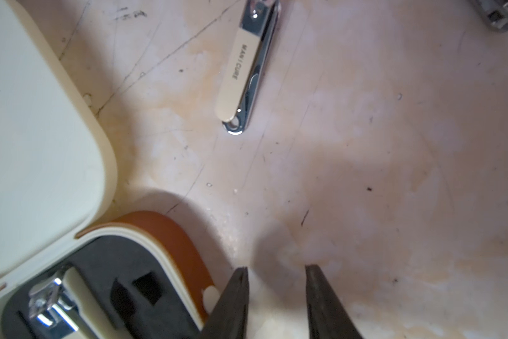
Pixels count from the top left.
### With the cream case at column 30, row 126 as the fixed target, is the clipper moved down or up in the image?
Down

### With the clipper as reference, answer right or left: where is the cream case at column 30, row 126 in the image?
Left

